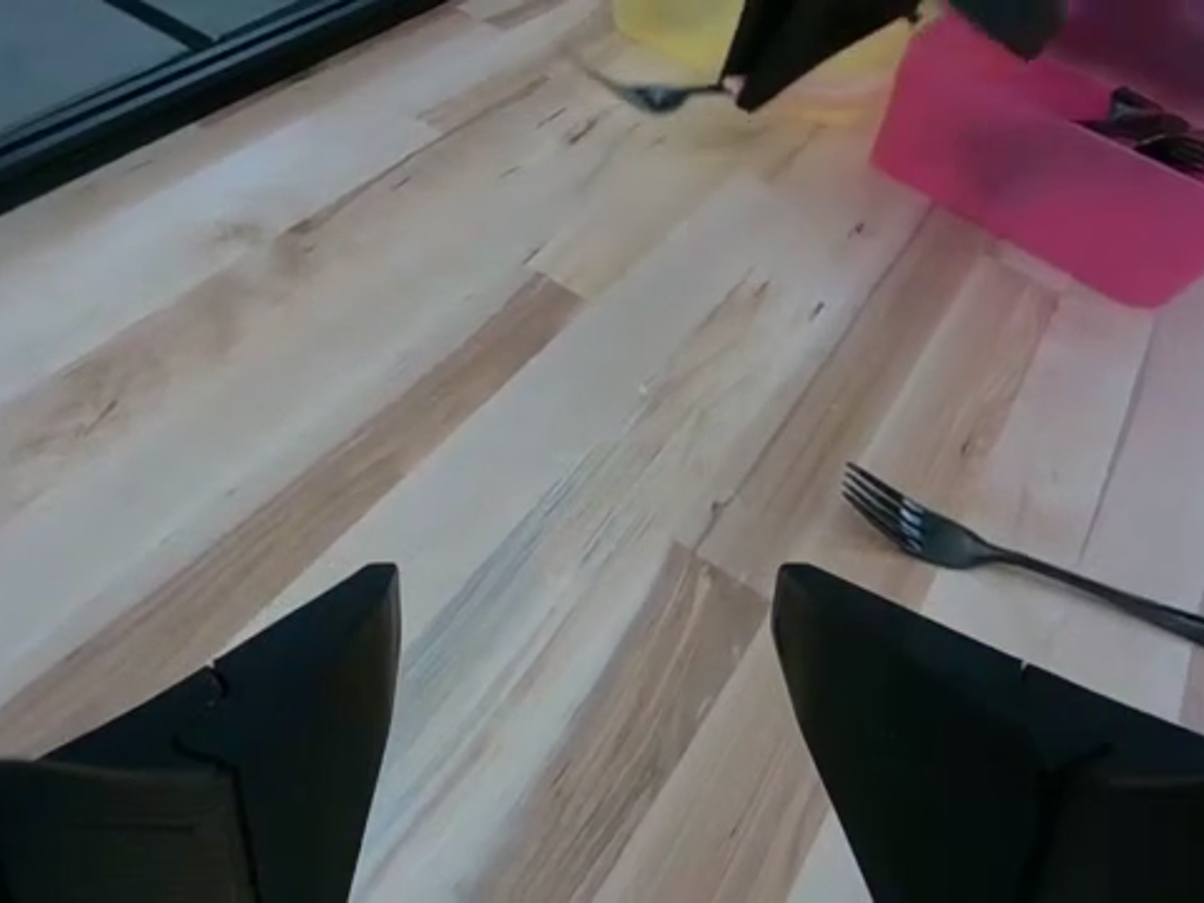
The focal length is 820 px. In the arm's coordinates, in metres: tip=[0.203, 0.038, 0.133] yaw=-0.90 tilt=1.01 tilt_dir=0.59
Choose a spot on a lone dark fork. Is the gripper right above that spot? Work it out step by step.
Lone dark fork: pixel (1072, 575)
Going straight down, the gripper lands at: (485, 847)
Error right in the image: about 0.217 m
Error up in the image: about 0.097 m
Image right, in the arm's axes = (cos(yaw), sin(yaw)) = (cos(-0.90), sin(-0.90)) = (0.622, -0.783)
Image up, in the arm's axes = (-sin(yaw), cos(yaw)) = (0.783, 0.622)
Move = error right * image right + error up * image up = 0.217 * (0.622, -0.783) + 0.097 * (0.783, 0.622) = (0.211, -0.110) m
New position = tip + move = (0.203, 0.038) + (0.211, -0.110) = (0.414, -0.072) m
Length of the move = sqrt(0.211^2 + (-0.110)^2) = 0.238 m
Lined up (within 0.02 m)? 0.238 >= 0.02, so no
